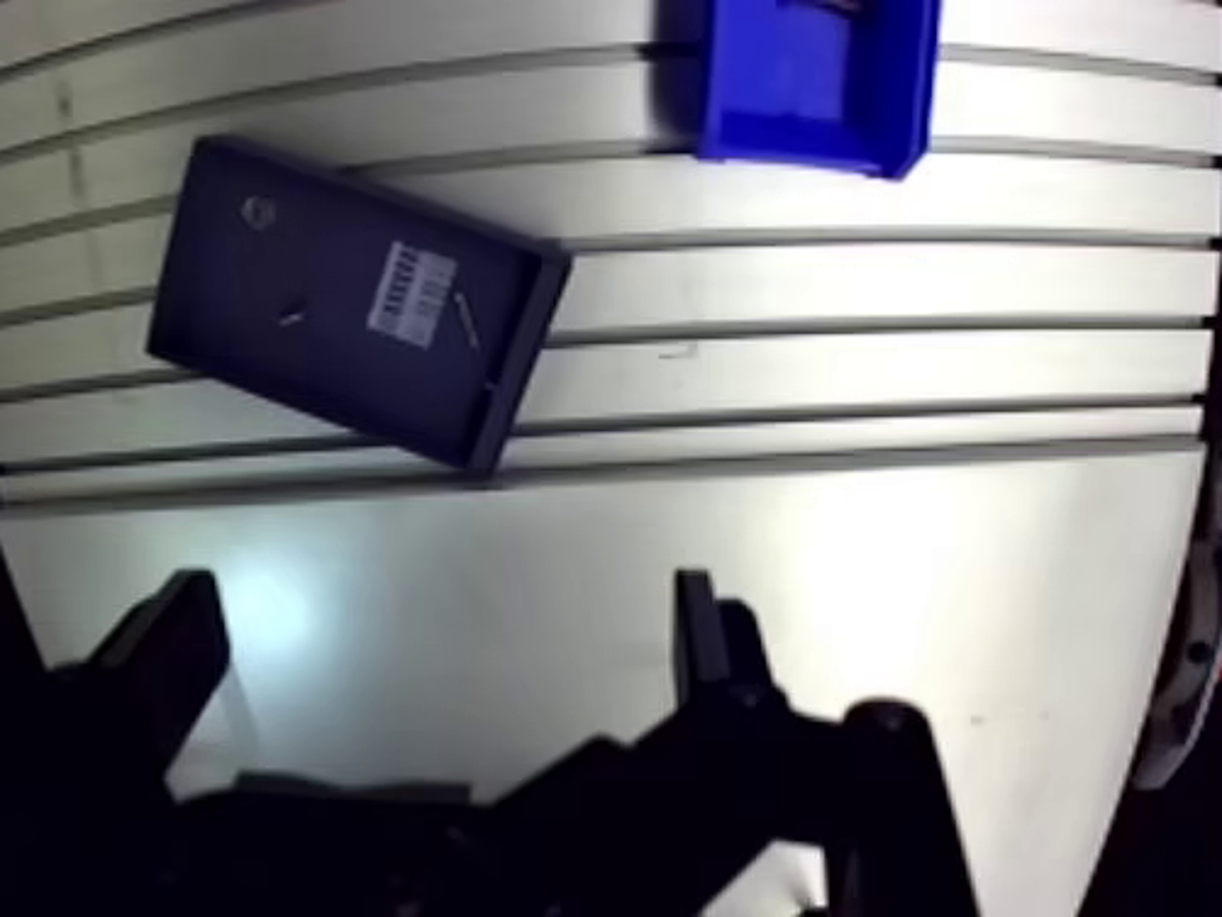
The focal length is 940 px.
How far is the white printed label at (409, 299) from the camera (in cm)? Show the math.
Actual size ≈ 4.9 cm
Edge pixels: (397, 337), (426, 251)
Apparent size = sqrt((426 - 397)^2 + (337 - 251)^2) = 91 px
Distance from the camera = focal length * actual size / apparent size = 940 * 4.9 / 91 = 50.6 cm
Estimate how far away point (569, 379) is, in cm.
50.6
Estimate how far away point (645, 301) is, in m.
0.488
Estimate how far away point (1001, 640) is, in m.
0.558
